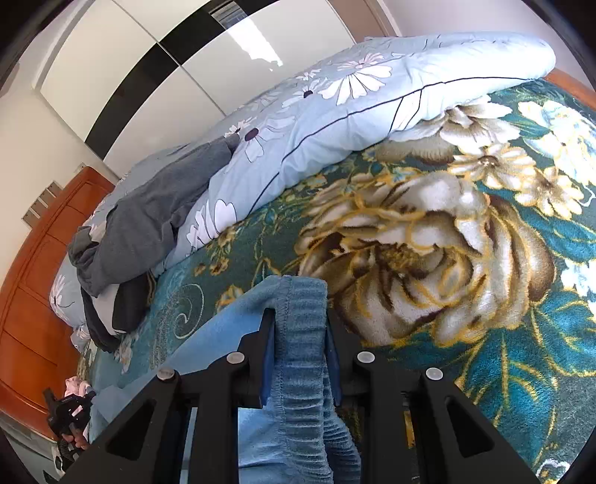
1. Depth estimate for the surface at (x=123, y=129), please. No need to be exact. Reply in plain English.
The surface at (x=123, y=129) sits about 1134 millimetres away.
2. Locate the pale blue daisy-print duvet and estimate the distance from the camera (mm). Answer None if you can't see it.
(x=354, y=111), 229 millimetres
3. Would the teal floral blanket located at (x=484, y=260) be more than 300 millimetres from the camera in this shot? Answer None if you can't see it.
no
